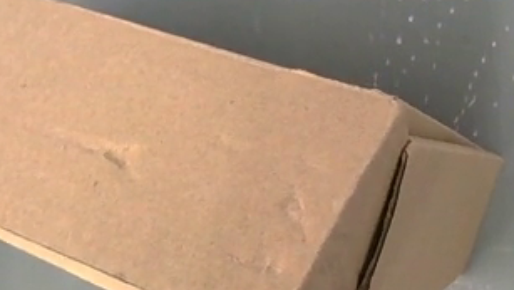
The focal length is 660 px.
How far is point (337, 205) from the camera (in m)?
0.144
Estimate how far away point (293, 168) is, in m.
0.149
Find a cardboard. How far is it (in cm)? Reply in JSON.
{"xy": [238, 195], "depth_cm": 15.1}
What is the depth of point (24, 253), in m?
0.414
